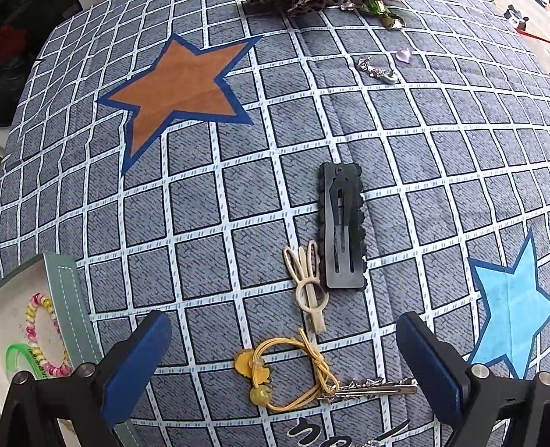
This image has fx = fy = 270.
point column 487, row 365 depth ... 137 mm.
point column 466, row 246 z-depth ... 158 mm.
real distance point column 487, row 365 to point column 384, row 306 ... 109 mm.
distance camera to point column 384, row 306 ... 155 mm.
